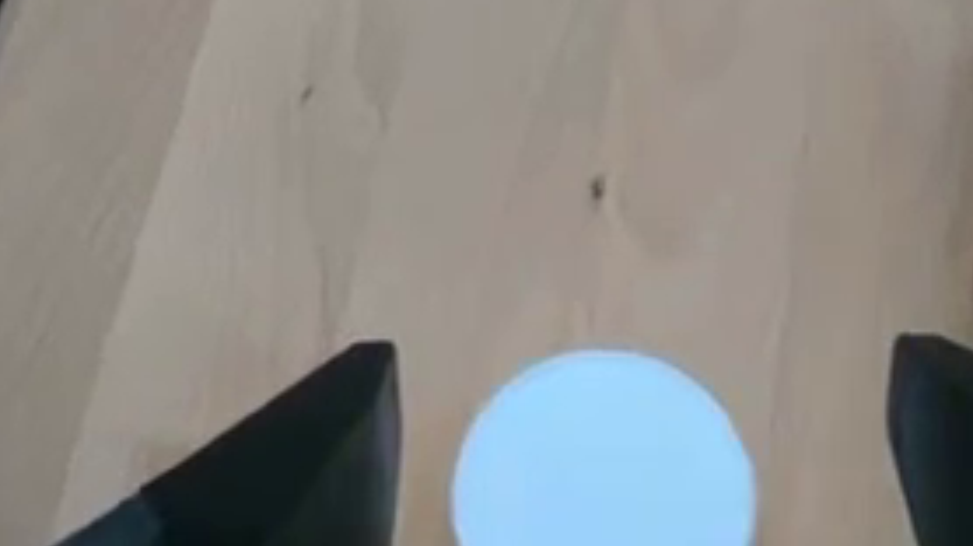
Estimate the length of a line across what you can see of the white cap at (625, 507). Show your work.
True span ≈ 4.5 cm
Edge pixels: (453, 507), (754, 507)
Apparent span = 754 - 453 = 301 px
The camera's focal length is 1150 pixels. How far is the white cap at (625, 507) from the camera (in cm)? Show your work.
Depth = focal length · true span / apparent span = 1150 · 4.5 / 301 = 17.2 cm
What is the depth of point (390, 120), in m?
0.261
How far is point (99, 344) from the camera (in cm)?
24.2
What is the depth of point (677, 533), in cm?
17.1
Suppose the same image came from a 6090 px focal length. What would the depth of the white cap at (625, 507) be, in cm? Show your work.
Depth = focal length · true span / apparent span = 6090 · 4.5 / 301 = 91.0 cm
